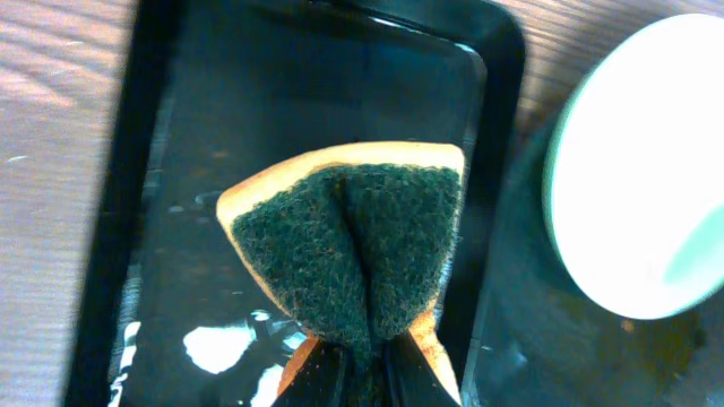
1. Report the depth value at the spot at [129, 83].
Options: 0.076 meters | 0.319 meters | 0.156 meters
0.156 meters
2. Please tell me the depth of the spot at [513, 31] as seen from the camera.
Options: 0.189 meters | 0.035 meters | 0.061 meters | 0.107 meters
0.189 meters
3. What's the range from the camera to the spot at [457, 346]?
Options: 0.345 meters | 0.203 meters
0.203 meters
4. Depth estimate for the spot at [13, 183], please.
Options: 0.091 meters | 0.179 meters
0.179 meters
5. what is distance of the spot at [200, 72] to the camera
Options: 0.338 meters | 0.192 meters
0.192 meters
